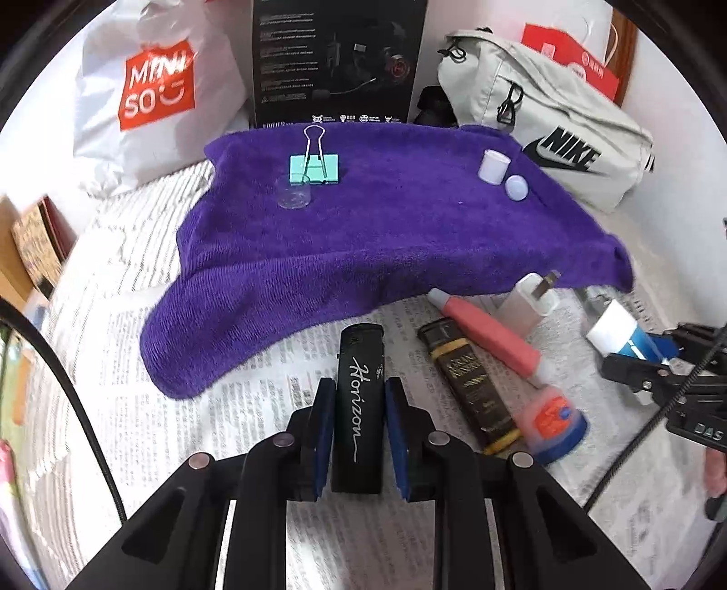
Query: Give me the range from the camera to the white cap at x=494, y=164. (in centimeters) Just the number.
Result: 23.8
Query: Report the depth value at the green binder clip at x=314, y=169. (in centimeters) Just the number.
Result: 21.3
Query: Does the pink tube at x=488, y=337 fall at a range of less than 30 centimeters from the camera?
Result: Yes
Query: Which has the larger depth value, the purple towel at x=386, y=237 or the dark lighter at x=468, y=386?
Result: purple towel
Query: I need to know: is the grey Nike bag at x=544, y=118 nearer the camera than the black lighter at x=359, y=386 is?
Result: No
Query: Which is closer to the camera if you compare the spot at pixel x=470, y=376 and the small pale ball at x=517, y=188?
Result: spot at pixel x=470, y=376
